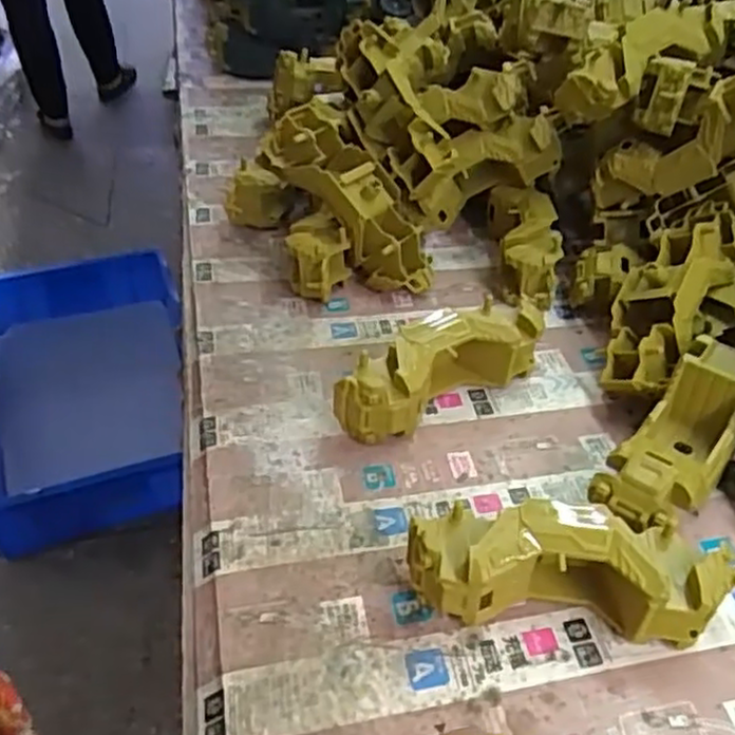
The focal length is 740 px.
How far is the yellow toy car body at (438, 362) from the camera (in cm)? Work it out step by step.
Opposite edges: (333, 415), (542, 311)
Physical size ≈ 16.1 cm
Size in the image = √((542 - 333)² + (415 - 311)²) = 233 px
Depth = focal length · physical size / size in the image = 740 · 16.1 / 233 = 51.1 cm
